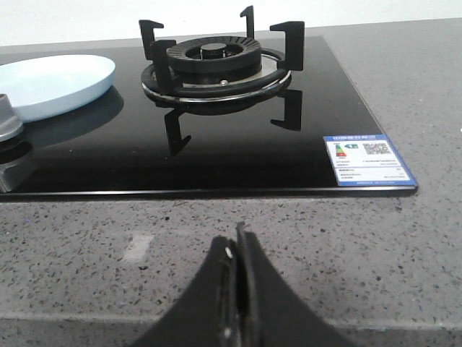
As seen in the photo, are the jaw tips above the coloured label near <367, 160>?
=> no
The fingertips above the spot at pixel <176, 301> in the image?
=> yes
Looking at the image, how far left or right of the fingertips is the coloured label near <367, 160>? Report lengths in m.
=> 0.09 meters right
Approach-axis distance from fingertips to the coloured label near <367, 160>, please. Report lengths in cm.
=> 13 centimeters
